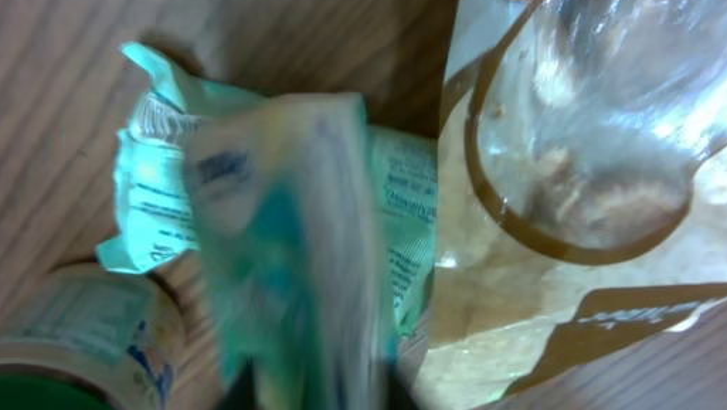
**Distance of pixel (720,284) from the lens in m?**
0.157 metres.

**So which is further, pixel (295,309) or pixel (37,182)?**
Pixel (37,182).

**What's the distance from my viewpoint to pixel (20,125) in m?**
0.154 metres.

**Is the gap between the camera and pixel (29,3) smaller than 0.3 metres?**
Yes.

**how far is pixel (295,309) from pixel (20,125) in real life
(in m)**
0.137 metres.

